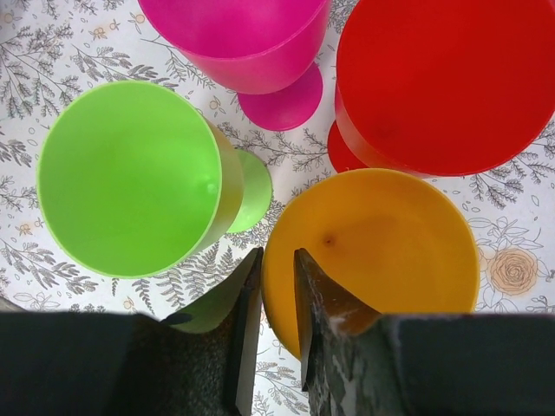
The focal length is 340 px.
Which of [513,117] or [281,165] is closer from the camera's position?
[513,117]

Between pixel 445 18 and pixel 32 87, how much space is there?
0.361 metres

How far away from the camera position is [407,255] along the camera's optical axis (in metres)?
0.151

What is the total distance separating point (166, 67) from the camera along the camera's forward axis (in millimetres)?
308

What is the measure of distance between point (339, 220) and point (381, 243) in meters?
0.022

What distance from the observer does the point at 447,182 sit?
28.4 centimetres

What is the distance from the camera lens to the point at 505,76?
146mm

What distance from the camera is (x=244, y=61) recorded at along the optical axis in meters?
0.136

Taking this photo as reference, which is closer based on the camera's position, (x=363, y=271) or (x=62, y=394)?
(x=62, y=394)

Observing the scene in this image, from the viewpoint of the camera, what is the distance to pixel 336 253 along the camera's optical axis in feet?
0.537

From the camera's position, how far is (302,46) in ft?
0.475

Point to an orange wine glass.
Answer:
(381, 251)

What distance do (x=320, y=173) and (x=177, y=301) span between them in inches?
6.92

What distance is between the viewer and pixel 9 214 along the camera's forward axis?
1.089 ft

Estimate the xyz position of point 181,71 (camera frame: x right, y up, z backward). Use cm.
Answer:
(-9.0, 12.8, -30.7)

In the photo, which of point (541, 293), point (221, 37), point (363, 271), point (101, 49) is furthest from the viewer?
point (101, 49)

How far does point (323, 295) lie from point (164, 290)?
0.852ft

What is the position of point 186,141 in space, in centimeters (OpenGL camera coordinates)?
(-5.8, 4.4, -21.1)
